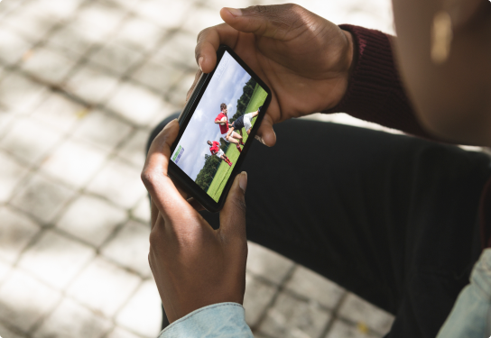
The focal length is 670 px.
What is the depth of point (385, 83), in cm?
68.5
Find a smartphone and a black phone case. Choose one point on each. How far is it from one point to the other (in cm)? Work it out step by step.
Smartphone: pixel (217, 130), depth ≈ 63.9 cm
Black phone case: pixel (185, 121), depth ≈ 59.9 cm
Offset across the image ≈ 2.8 cm
Depth offset = 63.9 − 59.9 = 4.0 cm
Total distance = √(offset across the image² + depth offset²) = √(2.8² + 4.0²) = 4.9 cm
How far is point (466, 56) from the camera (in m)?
0.396
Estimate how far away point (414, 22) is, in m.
0.400
